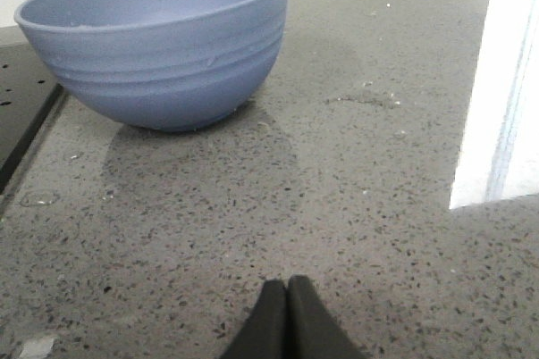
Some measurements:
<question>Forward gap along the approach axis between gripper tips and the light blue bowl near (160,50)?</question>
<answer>I'd say 11.0 cm.</answer>
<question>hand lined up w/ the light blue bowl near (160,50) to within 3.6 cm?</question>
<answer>no</answer>
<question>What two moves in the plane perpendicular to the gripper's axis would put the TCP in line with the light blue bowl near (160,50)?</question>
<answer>Move 5.7 cm to the left and 6.1 cm up.</answer>
